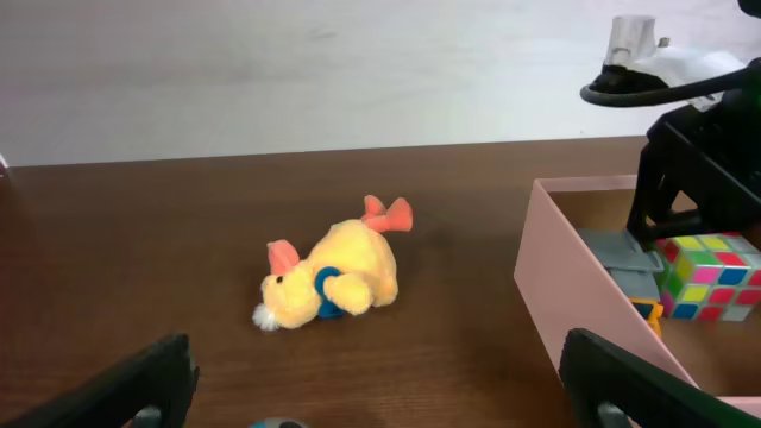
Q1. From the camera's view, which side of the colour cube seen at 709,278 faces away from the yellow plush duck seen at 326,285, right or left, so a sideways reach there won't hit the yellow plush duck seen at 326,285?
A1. right

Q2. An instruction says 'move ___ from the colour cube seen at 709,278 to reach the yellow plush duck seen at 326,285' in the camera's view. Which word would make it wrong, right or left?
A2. right

